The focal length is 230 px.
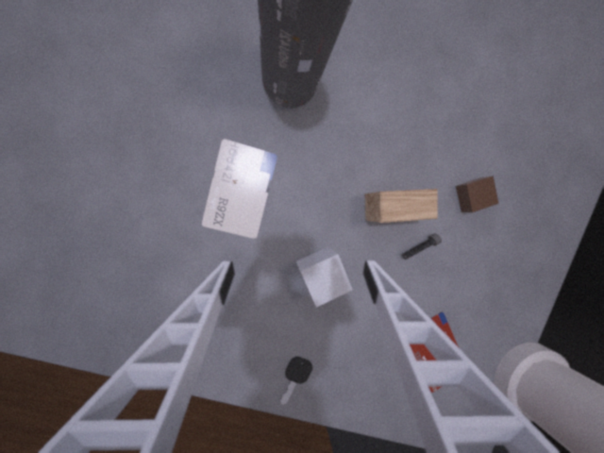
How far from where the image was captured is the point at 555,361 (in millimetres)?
274

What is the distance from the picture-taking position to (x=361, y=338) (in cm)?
26.2

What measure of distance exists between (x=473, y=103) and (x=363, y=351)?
299 mm

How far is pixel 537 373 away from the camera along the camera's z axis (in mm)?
264

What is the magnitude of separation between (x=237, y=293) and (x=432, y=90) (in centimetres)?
29.4

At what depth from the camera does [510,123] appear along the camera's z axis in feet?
0.868

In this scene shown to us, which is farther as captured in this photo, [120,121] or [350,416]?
[350,416]

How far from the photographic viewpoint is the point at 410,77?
244 millimetres

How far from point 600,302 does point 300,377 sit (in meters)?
0.535

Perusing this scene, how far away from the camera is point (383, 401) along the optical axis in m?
0.273

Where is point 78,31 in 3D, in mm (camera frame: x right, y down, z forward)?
(-190, -166, 200)

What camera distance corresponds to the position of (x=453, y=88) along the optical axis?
0.825ft

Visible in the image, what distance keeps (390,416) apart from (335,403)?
7.1 cm

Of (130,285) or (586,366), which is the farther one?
(586,366)

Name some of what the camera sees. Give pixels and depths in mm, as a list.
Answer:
- block (401, 206): 215 mm
- card (239, 189): 229 mm
- bolt (423, 245): 252 mm
- can (297, 45): 138 mm
- key (296, 375): 252 mm
- cube (324, 276): 211 mm

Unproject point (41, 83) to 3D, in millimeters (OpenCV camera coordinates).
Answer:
(-221, -122, 200)

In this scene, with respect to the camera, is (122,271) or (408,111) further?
(408,111)

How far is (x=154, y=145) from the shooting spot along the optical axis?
8.49 inches
